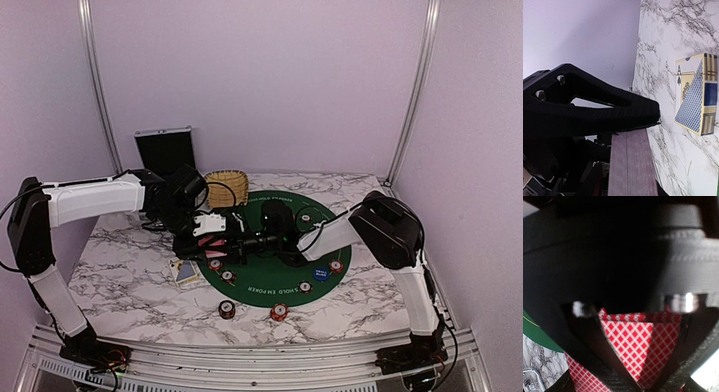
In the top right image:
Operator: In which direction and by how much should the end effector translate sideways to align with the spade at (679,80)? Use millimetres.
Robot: Something like 82 mm to the right.
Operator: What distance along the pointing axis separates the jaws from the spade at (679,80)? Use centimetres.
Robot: Looks like 10.9 cm.
